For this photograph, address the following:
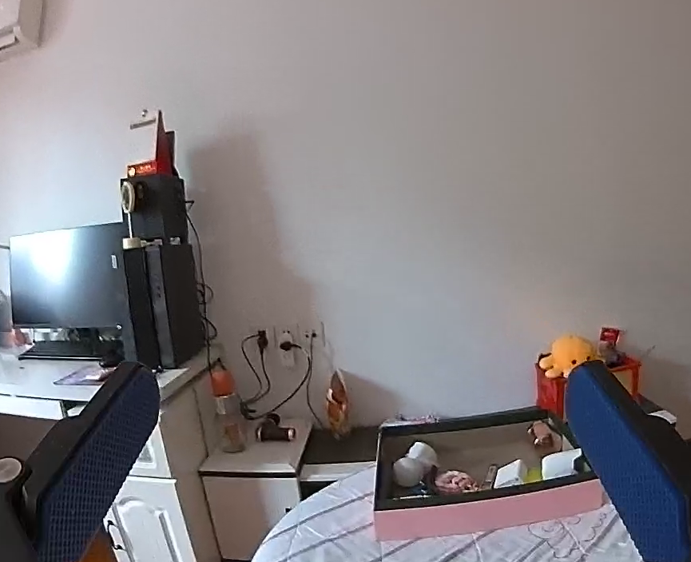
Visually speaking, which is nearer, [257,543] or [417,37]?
[257,543]

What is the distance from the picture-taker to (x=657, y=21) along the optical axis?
4.963 feet

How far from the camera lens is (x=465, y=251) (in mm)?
1623

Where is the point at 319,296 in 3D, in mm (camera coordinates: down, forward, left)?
(54, 1661, 86)

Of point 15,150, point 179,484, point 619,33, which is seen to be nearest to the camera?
point 179,484

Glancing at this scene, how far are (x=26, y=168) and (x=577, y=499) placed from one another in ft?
7.04

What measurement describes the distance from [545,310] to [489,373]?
0.29m

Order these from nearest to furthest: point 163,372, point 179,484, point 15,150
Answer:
point 179,484
point 163,372
point 15,150

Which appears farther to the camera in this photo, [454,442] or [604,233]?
[604,233]

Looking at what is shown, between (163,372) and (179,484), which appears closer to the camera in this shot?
(179,484)

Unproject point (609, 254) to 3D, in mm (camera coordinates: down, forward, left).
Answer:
(-73, 1592, -946)

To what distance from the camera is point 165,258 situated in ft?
4.52

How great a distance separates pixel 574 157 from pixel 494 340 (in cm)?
70.7

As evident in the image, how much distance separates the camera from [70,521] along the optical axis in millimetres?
73

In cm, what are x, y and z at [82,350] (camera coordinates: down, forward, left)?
(26.6, 155.0, 92.0)

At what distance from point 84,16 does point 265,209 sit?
120.9 centimetres

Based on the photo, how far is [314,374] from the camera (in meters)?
1.67

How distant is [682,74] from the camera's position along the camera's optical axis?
59.95 inches

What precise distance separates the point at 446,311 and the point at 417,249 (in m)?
0.23

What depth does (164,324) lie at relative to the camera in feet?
4.46

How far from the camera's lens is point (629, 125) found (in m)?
1.56

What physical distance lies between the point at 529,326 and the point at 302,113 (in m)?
1.08

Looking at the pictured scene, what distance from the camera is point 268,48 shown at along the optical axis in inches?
63.90
